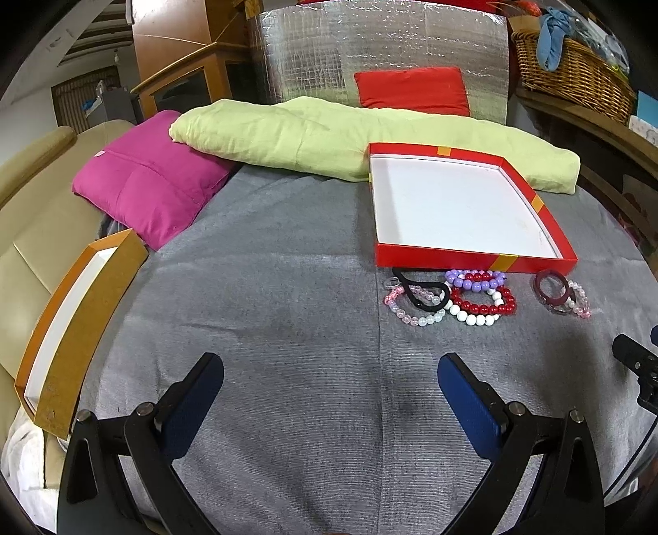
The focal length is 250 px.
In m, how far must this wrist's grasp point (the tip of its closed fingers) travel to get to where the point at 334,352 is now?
0.07

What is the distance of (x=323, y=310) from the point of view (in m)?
0.23

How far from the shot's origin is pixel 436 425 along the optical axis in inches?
5.78

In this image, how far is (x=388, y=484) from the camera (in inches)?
4.94

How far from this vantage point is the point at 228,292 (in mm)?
266

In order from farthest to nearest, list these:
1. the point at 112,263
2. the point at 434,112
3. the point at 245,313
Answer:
the point at 434,112 → the point at 112,263 → the point at 245,313

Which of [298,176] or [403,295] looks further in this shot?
[298,176]

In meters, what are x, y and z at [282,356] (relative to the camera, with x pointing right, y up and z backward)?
(-0.039, -0.062, -0.204)

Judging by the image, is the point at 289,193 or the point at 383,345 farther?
the point at 289,193

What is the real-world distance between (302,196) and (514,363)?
374mm

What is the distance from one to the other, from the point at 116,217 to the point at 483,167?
708mm

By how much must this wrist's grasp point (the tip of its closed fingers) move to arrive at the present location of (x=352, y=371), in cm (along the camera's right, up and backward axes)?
(1.9, -3.4, -5.7)

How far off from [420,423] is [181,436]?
0.15 m

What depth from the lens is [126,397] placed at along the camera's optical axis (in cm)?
18.4

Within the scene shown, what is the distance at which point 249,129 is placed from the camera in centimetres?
37.7

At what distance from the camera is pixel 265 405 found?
175mm

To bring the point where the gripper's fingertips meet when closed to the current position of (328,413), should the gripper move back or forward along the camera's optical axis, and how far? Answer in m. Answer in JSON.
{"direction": "forward", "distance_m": 0.035}

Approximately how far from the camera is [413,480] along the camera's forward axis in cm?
12.4

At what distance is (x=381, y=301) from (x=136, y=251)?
1.303 ft

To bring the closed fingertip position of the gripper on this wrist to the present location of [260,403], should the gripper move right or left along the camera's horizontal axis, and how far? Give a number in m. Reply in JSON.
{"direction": "left", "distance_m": 0.053}

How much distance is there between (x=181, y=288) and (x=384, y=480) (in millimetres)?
303

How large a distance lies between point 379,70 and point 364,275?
35.45 inches

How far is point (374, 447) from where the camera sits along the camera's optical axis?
14.5 cm

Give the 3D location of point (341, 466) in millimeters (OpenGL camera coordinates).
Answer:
(9, -125, -139)

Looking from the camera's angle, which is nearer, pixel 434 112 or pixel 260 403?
pixel 260 403

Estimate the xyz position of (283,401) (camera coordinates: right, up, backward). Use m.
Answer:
(-0.035, -0.091, -0.176)

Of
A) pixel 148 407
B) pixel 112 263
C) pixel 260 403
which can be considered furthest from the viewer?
pixel 112 263
